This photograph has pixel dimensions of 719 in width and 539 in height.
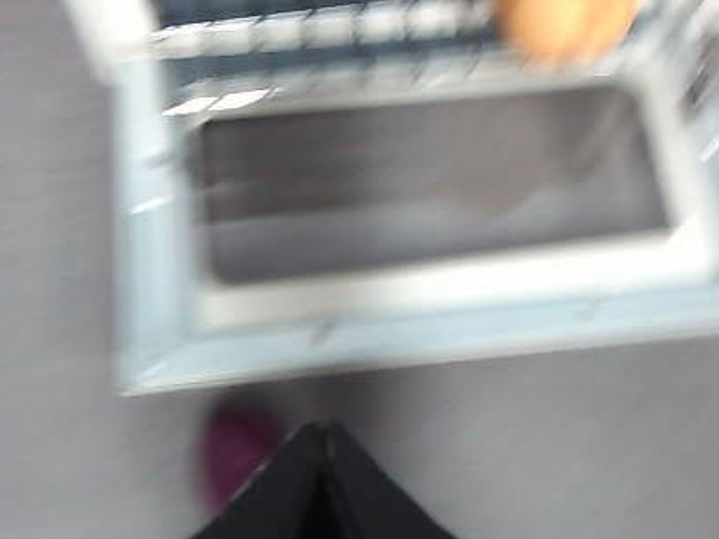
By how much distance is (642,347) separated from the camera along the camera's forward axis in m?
0.421

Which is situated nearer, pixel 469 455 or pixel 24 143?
pixel 469 455

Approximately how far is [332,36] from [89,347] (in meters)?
0.193

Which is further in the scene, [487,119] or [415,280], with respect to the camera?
[487,119]

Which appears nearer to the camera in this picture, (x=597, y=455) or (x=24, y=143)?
(x=597, y=455)

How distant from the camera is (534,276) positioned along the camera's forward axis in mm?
386

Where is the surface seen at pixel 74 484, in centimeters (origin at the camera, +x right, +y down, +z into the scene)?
(-13.3, 10.0, 37.5)

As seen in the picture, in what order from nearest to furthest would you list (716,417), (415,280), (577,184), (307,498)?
(307,498)
(415,280)
(716,417)
(577,184)

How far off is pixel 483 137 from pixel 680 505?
21.0 cm

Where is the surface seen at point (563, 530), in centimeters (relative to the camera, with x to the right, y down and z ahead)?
(9.5, 12.2, 38.7)

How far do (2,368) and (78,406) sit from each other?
0.042 m

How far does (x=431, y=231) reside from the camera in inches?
16.98

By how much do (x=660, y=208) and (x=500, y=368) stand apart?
0.127m

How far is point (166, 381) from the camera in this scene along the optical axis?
13.39 inches

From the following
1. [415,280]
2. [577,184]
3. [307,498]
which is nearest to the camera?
[307,498]

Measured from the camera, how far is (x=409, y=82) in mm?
418

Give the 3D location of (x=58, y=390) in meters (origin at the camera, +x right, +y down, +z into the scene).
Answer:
(-0.145, 0.058, 0.388)

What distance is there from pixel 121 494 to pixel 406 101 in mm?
254

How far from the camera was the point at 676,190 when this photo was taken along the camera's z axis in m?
0.441

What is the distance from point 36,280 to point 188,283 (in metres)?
0.096

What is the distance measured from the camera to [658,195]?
449mm

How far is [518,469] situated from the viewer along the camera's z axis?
1.293 ft

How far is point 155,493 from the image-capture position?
1.235 feet
